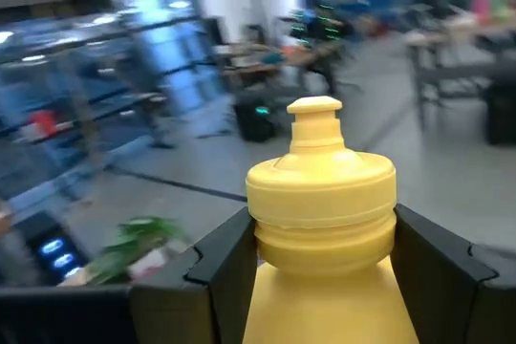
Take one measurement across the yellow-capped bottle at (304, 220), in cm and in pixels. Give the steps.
Physical span ≈ 3.9 cm
Edge pixels: (256, 220), (395, 220)
Span in pixels = 395 - 256 = 139 px
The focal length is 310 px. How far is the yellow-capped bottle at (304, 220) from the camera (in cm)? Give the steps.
Distance = focal length × physical span / span in pixels = 310 × 3.9 / 139 = 8.7 cm
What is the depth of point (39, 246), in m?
1.907
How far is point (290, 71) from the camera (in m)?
3.665
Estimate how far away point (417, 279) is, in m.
0.084
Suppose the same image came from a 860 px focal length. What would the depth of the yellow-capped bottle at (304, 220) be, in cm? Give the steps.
Distance = focal length × physical span / span in pixels = 860 × 3.9 / 139 = 24.1 cm
